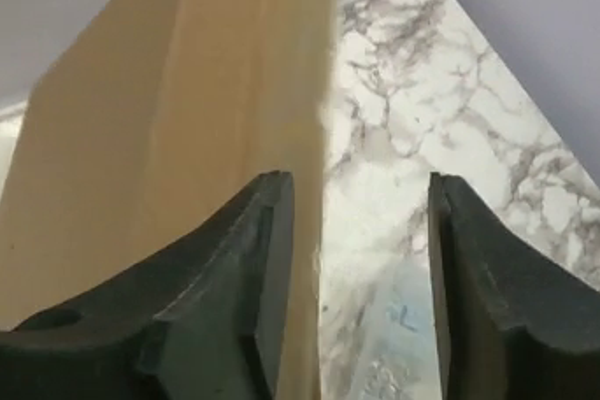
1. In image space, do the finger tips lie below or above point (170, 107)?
Below.
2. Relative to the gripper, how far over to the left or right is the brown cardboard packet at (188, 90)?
58 mm left.
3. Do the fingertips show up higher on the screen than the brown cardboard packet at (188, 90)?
No.
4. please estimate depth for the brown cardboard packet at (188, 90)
219 mm.
